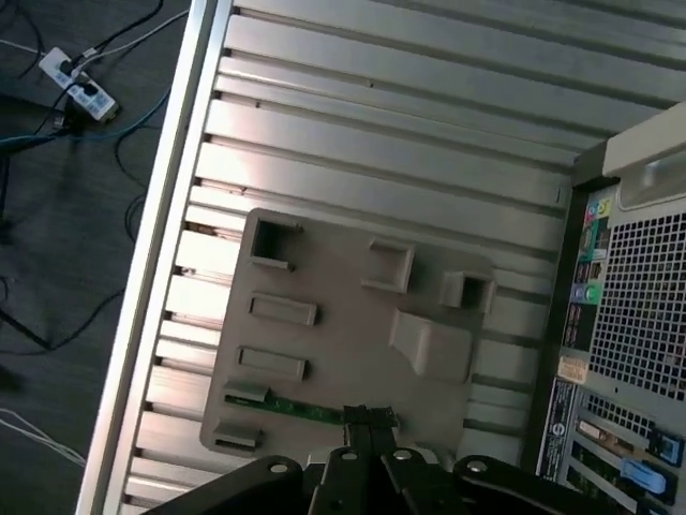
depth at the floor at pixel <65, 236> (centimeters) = 117.8
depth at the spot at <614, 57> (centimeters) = 38.3
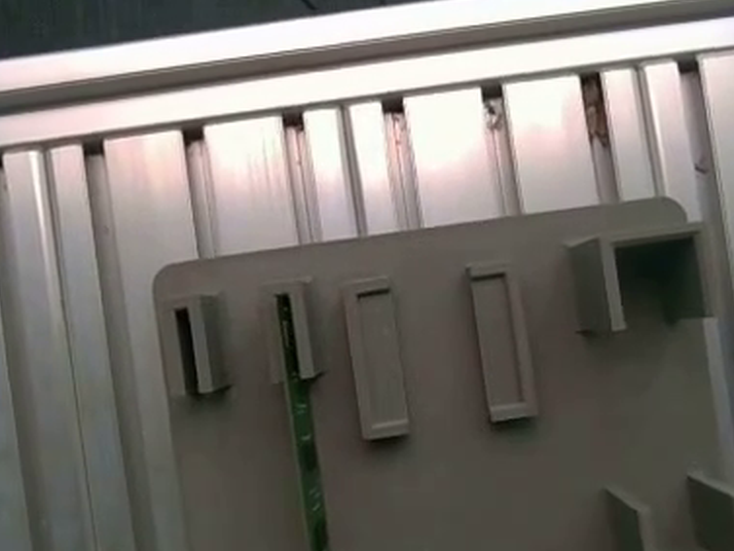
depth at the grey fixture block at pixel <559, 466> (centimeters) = 28.7
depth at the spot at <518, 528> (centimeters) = 28.7
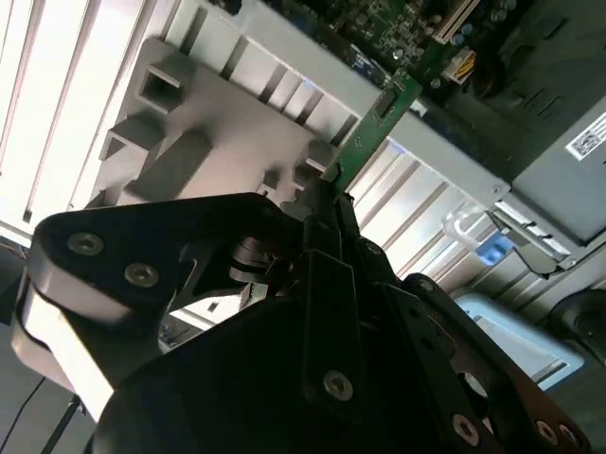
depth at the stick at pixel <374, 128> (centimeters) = 15.8
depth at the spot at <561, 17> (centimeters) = 24.2
